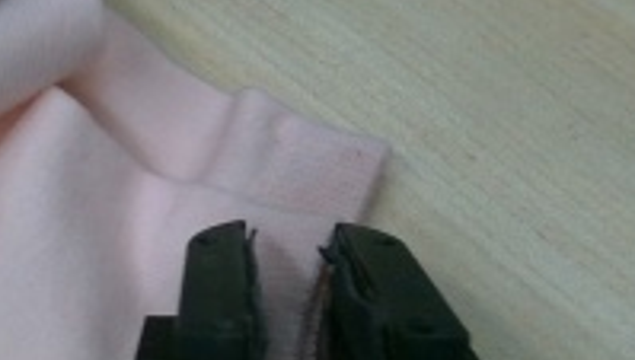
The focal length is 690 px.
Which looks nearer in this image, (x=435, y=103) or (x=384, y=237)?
(x=384, y=237)

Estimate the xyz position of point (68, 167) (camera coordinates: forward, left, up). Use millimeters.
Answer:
(104, 39, 2)

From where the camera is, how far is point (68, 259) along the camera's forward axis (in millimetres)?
98

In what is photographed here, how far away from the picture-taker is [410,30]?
14.4cm

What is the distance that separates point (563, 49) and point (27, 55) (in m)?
0.10

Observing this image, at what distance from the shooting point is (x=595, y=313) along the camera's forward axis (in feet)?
0.41

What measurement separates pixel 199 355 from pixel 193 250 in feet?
0.07

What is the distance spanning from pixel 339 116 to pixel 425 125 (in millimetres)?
16

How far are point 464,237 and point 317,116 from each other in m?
0.04

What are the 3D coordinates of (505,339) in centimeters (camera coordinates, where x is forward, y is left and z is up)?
(12.2, -3.2, -2.8)

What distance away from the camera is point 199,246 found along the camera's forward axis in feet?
0.30

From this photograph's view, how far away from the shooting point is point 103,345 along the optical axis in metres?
0.10

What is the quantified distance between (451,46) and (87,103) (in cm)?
7.1

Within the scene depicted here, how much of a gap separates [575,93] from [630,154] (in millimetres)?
15

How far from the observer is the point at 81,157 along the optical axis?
0.11m

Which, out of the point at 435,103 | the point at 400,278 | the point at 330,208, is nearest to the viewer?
the point at 400,278

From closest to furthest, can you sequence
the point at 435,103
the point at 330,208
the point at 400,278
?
1. the point at 400,278
2. the point at 330,208
3. the point at 435,103

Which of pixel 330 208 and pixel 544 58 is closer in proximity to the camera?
pixel 330 208

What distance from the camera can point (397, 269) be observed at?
0.09 meters

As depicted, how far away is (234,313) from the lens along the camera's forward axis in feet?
0.25

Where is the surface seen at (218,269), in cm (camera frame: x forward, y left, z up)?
(8.5, 1.2, -1.1)

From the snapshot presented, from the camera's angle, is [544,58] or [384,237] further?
[544,58]

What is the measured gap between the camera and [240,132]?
0.12 metres
